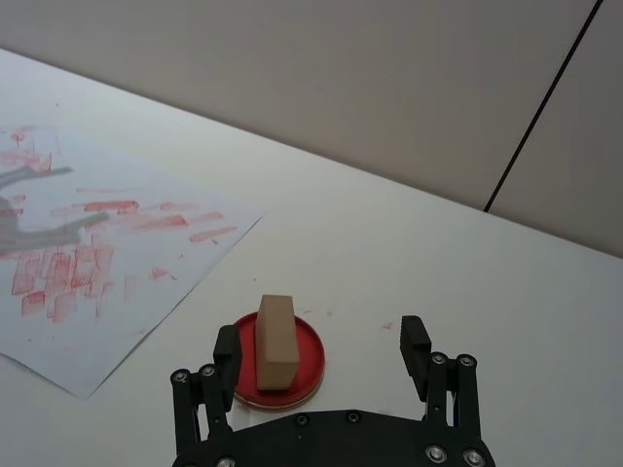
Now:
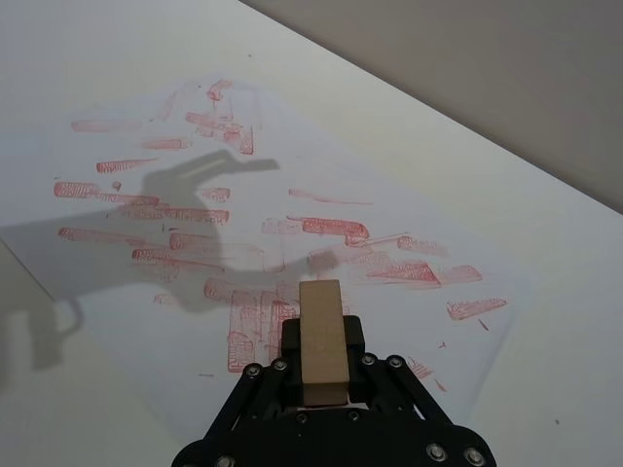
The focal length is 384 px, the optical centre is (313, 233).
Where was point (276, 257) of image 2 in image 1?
[60, 228]
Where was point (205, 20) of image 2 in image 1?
[17, 89]
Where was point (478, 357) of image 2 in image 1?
[208, 260]
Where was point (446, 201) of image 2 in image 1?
[204, 179]
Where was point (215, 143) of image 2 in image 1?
[16, 168]
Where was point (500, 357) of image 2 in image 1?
[225, 258]
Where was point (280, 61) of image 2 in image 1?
[82, 110]
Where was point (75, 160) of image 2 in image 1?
out of view
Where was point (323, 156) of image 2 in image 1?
[108, 164]
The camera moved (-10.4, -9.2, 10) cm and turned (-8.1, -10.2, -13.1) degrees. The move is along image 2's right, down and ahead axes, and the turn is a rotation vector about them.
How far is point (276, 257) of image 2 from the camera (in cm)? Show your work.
Match in image 1: (60, 228)
Lens distortion: small
Corrected for the turn = (60, 228) rotated by (8.1, 10.2, 13.1) degrees = (157, 130)
Disparity in y = 130 - 257 = -127 px
Pixels from centre = 130 - 233 = -103 px
Depth = (focal length · move down - pixels from centre · move ahead) / disparity = (384 · (-9.2) - (-103) · 10) / (-127) = (-3532.8 - (-1030)) / (-127) = -2502.8 / (-127) = 19.7 cm
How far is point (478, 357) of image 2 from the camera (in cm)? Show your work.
Match in image 1: (208, 260)
Lens distortion: small
Corrected for the turn = (208, 260) rotated by (8.1, 10.2, 13.1) degrees = (281, 190)
Disparity in x = 281 - 478 = -197 px
Pixels from centre = 281 - 313 = -32 px
Depth = (focal length · move right - pixels from centre · move ahead) / disparity = (384 · (-10.4) - (-32) · 10) / (-197) = (-3993.6 - (-320)) / (-197) = -3673.6 / (-197) = 18.6 cm
